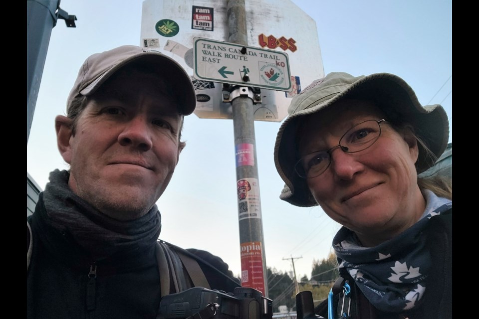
Prompt: Depth reading at the sticker with red text at (252,266) in inches?
Response: 38.3 inches

Prompt: Of the two, the wide-brim hat at (357,88) and point (252,220), which is closest to the camera?
Response: The wide-brim hat at (357,88)

Prompt: Tell me the distance between the eyeglasses at (345,145) and the sticker with red text at (252,266). [inches]
Response: 21.5 inches

Prompt: How far is point (252,220) from the wide-brim hat at (357,88) in inches?
Response: 22.0 inches

Prompt: Estimate the true distance between point (65,213) and point (354,115). [inches]
Response: 17.0 inches

Prompt: Where along the depth axis is the eyeglasses at (345,145), counting from the camera in inches?
Response: 21.0 inches

